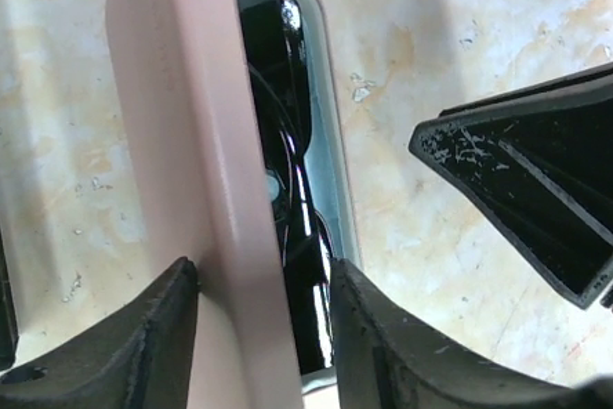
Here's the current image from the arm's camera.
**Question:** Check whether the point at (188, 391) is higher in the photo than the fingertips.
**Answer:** no

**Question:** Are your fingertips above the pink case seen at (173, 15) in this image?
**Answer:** no

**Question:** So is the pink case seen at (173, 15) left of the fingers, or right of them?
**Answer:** left

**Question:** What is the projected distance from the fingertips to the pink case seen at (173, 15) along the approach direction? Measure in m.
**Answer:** about 0.033 metres

